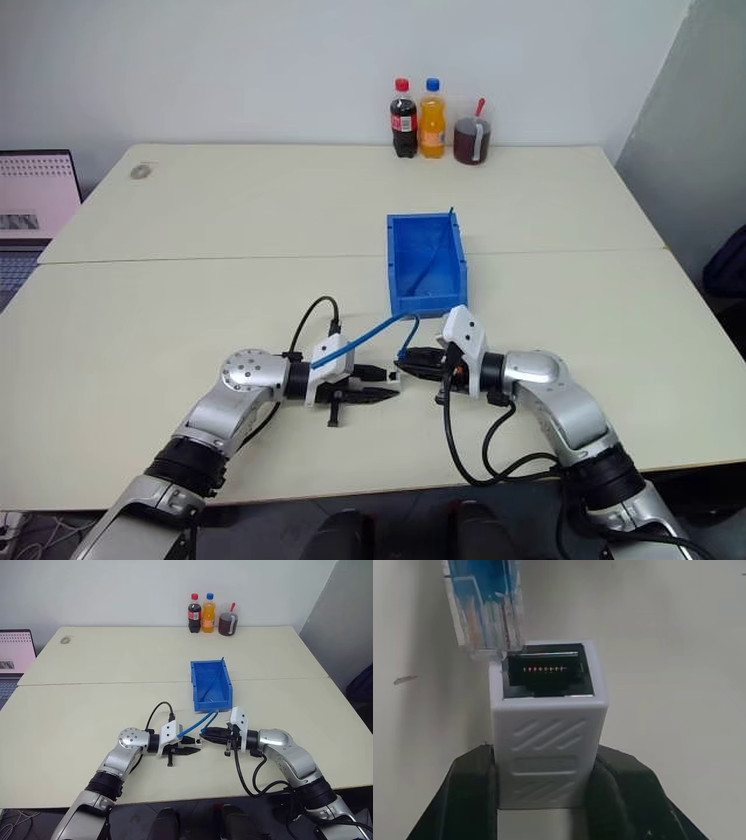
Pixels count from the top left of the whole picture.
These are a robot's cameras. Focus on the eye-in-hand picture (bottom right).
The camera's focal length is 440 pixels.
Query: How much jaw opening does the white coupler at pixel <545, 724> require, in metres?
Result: 0.020 metres
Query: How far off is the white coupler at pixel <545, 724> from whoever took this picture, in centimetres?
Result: 8.1 centimetres
